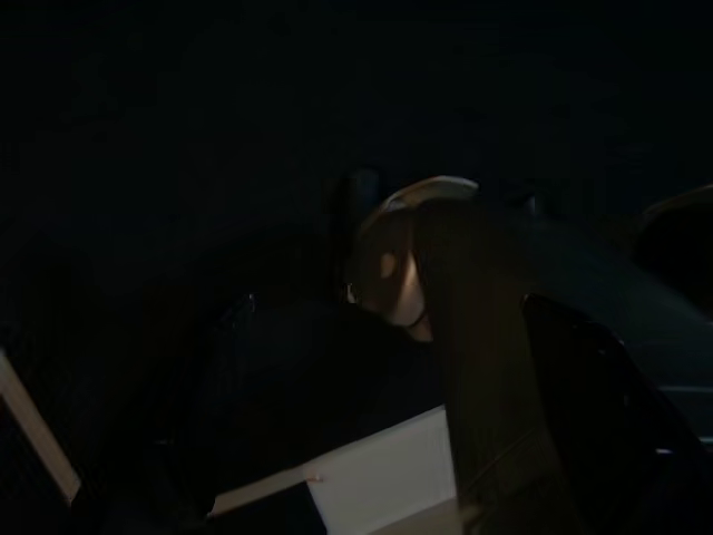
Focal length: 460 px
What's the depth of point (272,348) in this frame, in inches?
Approximately 25.3 inches
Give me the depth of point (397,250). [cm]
Approximately 28.7 centimetres
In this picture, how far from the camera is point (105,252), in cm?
Approximately 58.2 centimetres
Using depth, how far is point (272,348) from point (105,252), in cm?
Approximately 25.1 centimetres
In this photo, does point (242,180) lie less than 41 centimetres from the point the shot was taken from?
No
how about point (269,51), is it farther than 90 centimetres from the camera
No
